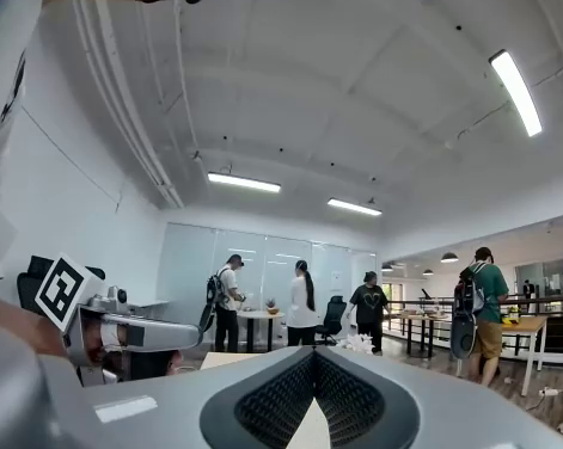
Input: How do the surface at (360,225) and the surface at (267,259) compare, which is closer to the camera?
Output: The surface at (267,259).
Input: Along the camera's optical axis, how much farther is the surface at (396,336) than the surface at (363,342)? I need it in feet.
Output: 8.8 feet.
Input: What's the distance to the surface at (291,229) from the camera position? I need it in feet.
Output: 13.6 feet.
Input: Looking at this photo, what's the depth of the surface at (401,191)? I need it in feet.
Output: 12.7 feet.
Input: How far is the surface at (317,120) from where the picture was taken? I need it in feet.
Output: 8.8 feet.
